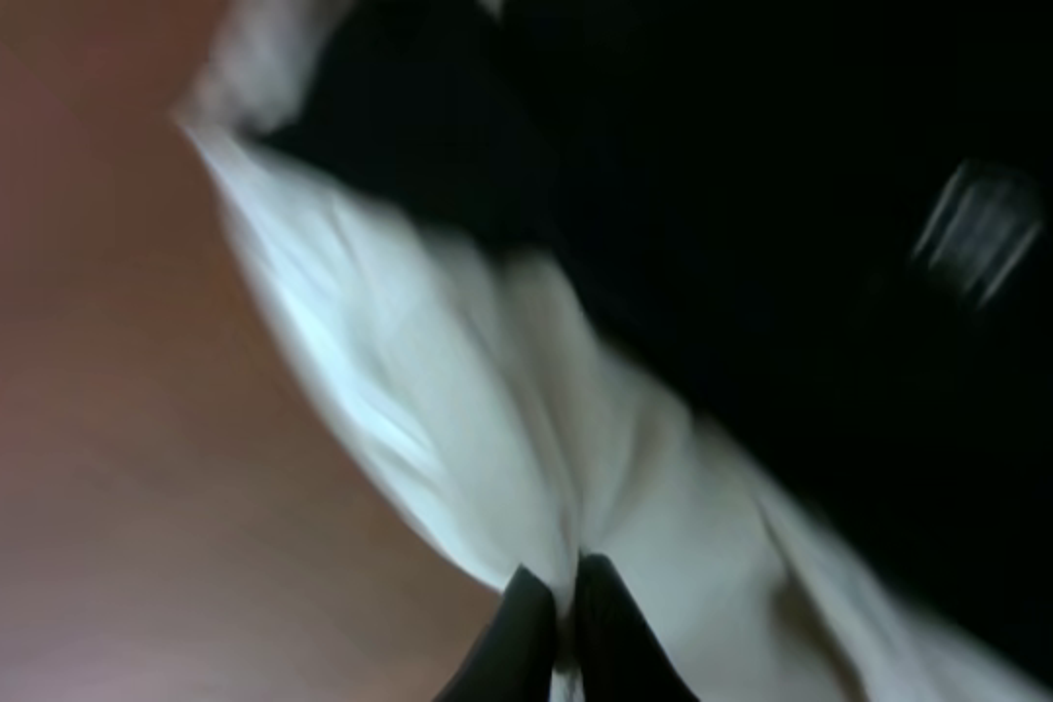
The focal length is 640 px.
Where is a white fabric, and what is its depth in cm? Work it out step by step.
Pixel: (529, 447)
Edge pixels: (478, 580), (653, 380)
Size in the image = √((653 - 478)² + (580 - 380)²) = 266 px
Actual size ≈ 7.4 cm
Distance = focal length · actual size / size in the image = 640 · 7.4 / 266 = 17.8 cm
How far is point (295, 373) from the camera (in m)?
0.199
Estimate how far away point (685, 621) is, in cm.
16.3
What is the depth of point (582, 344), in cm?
18.6
